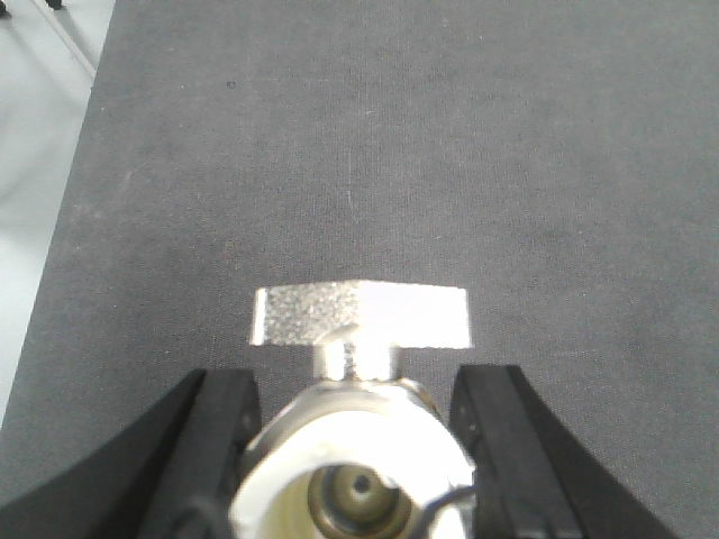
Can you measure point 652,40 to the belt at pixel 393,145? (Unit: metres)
about 0.253 m
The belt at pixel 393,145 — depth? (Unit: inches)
about 18.2 in
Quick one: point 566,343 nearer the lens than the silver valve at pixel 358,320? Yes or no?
no
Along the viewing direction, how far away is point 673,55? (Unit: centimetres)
about 48.8 cm
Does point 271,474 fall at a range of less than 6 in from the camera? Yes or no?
yes
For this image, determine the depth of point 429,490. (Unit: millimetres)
about 86 mm
